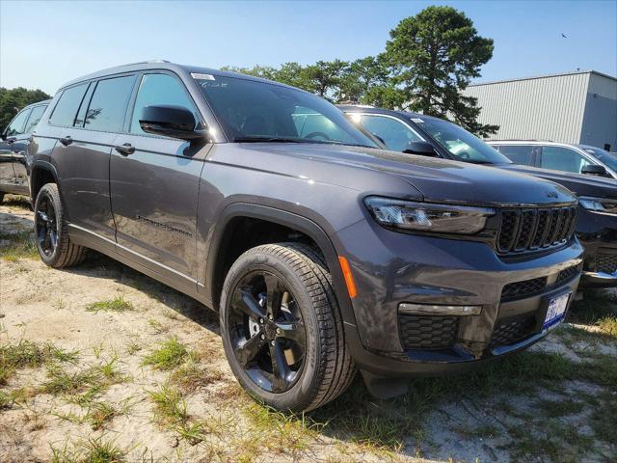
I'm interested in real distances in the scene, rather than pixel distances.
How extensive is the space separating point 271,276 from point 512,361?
69.4 inches

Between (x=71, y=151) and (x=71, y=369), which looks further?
(x=71, y=151)

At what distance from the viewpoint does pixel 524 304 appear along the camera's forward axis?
1.98 m

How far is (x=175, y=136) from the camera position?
2584 millimetres

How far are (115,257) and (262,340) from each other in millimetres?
1799

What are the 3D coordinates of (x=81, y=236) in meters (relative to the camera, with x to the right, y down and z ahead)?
(-1.88, 0.04, 3.81)

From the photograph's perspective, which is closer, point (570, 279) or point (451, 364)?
point (451, 364)

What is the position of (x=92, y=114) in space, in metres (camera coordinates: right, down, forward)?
(-1.80, -0.97, 3.83)

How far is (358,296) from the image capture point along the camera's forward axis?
1.82m

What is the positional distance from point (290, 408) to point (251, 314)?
0.47 m

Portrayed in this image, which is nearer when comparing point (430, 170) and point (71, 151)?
point (430, 170)

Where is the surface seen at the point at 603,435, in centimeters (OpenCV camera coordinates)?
(142, 98, 222)

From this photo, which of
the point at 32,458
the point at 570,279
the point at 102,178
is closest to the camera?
the point at 32,458

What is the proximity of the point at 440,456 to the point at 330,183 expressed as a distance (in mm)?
1279

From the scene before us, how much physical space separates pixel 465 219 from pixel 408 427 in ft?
3.44

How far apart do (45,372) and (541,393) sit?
108 inches

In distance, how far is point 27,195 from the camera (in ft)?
23.4

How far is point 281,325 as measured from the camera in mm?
2113

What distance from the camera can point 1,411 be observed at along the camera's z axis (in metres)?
2.09

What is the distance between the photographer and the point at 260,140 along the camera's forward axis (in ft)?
8.73

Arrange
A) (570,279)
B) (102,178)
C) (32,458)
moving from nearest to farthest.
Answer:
1. (32,458)
2. (570,279)
3. (102,178)

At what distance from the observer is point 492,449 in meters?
2.08

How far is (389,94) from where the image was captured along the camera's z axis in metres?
31.4
